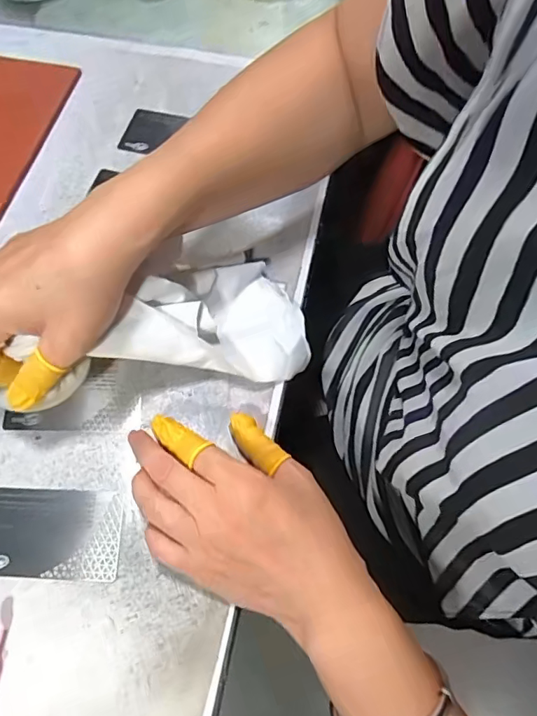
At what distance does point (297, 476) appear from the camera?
283 millimetres

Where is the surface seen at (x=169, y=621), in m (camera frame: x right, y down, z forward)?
(-0.057, 0.144, 0.261)

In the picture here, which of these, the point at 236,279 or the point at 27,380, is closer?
the point at 27,380

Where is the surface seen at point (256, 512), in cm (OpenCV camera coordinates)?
(-1.0, 7.9, 24.9)

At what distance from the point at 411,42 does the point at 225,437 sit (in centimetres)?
23.3

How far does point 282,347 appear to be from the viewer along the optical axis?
34.0cm

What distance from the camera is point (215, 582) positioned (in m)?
0.256

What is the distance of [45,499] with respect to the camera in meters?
0.284

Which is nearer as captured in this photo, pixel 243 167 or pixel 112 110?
pixel 243 167

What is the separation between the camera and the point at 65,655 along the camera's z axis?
0.816 ft

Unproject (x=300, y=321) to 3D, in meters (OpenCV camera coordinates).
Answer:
(0.015, -0.022, 0.355)

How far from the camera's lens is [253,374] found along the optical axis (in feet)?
1.058

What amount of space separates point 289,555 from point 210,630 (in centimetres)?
6.6

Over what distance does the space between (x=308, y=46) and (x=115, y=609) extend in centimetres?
33.4

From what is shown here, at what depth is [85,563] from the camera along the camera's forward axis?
0.883 feet

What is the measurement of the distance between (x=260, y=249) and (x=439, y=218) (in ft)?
0.552

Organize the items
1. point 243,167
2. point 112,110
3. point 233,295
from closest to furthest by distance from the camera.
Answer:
point 243,167 → point 233,295 → point 112,110

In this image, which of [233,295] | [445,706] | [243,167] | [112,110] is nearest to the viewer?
[445,706]

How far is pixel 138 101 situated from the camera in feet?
1.474

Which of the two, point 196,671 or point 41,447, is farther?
point 41,447

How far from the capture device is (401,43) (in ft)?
0.904

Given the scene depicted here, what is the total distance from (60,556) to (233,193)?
0.232 meters

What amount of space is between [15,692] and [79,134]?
0.408m
